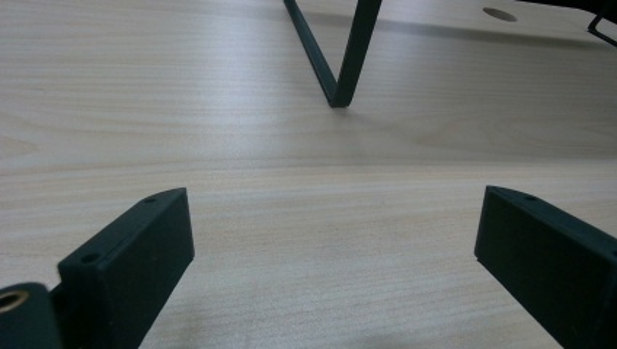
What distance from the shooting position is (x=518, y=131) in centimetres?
24.5

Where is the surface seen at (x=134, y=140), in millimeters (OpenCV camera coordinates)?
(-95, -19, 173)

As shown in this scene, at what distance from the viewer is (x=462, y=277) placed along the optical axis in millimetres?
147

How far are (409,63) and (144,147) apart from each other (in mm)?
244

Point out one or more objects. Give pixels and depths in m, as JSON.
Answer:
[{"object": "table", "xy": [291, 189], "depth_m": 0.167}]

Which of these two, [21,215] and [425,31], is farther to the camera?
[425,31]

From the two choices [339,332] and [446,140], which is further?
[446,140]

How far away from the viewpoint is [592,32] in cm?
47.8

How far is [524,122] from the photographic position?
25.6 centimetres

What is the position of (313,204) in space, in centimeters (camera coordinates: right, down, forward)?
(0.3, 1.6, 16.2)

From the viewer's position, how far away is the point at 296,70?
0.255 meters

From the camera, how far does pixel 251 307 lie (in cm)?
12.2

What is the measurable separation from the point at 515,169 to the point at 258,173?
171mm

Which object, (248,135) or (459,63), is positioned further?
(459,63)

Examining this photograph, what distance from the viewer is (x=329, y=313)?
125mm

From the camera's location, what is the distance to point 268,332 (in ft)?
0.381

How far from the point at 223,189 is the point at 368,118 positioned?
11.8 cm

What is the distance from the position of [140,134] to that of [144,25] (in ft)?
0.472
